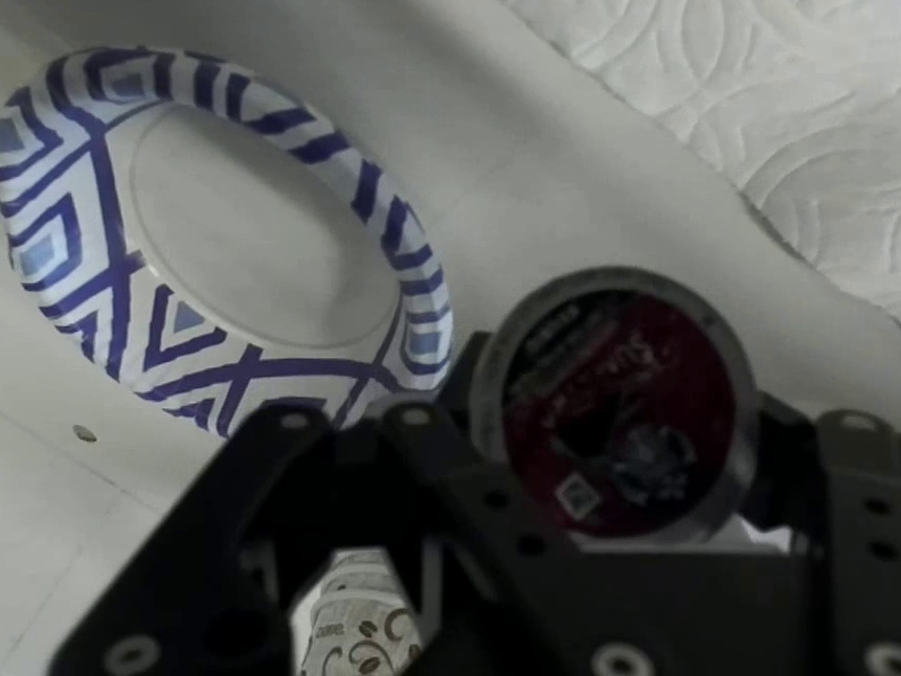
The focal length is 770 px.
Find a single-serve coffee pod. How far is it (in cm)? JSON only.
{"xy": [614, 389], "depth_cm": 14.4}
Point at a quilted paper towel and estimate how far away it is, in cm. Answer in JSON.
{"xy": [852, 54], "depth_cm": 17.3}
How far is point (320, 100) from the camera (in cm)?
22.4
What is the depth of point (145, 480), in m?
0.41
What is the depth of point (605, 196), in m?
0.22
